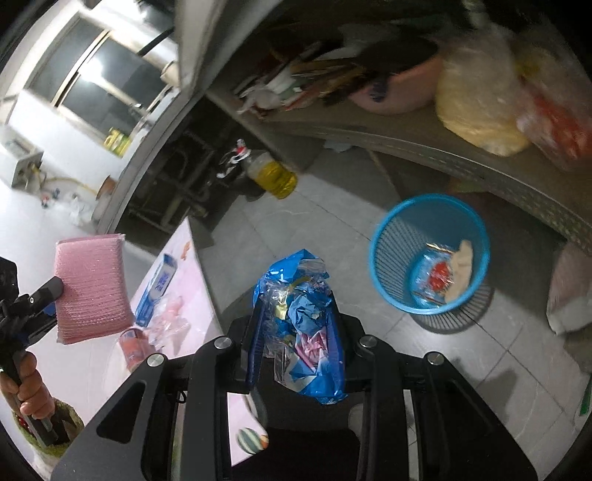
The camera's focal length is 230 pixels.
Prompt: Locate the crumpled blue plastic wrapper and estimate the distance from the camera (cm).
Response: (300,318), 9.4 cm

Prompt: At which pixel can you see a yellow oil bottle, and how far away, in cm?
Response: (274,174), 111.1 cm

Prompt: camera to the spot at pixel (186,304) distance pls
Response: 33.7 cm.

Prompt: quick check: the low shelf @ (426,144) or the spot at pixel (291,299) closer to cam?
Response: The spot at pixel (291,299).

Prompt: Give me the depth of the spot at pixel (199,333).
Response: 27.3 cm.

